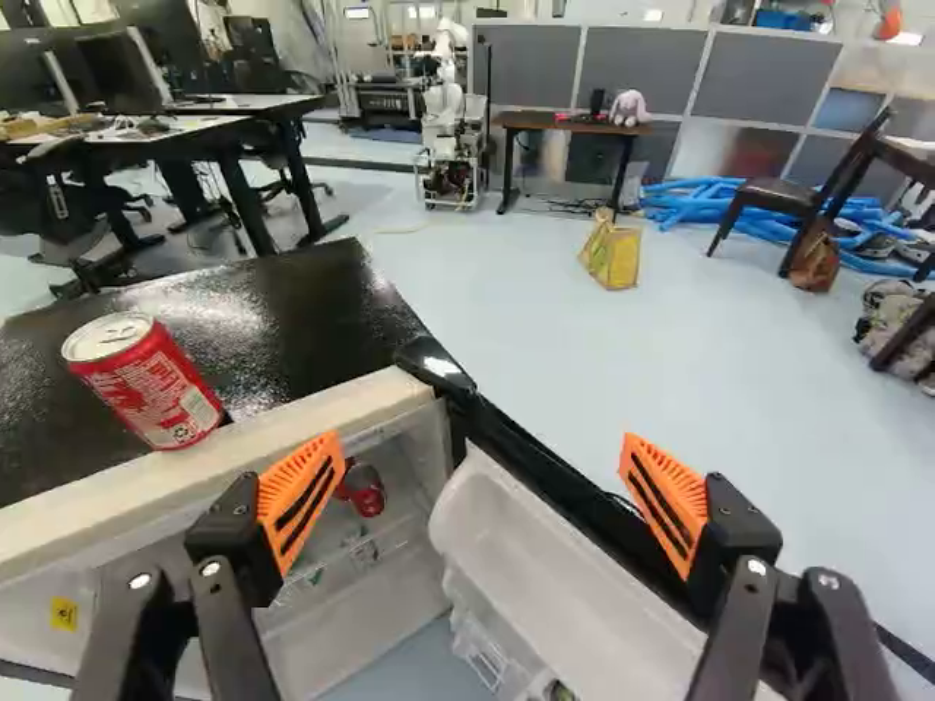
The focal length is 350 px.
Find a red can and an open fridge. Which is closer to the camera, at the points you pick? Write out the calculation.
Red can: pixel (148, 383), depth: about 24.1 cm
Open fridge: pixel (262, 314), depth: about 43.2 cm
Depths: 24.1 < 43.2
Closer: red can
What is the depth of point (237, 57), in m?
2.110
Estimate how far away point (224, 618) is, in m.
0.090
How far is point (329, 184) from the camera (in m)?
3.409
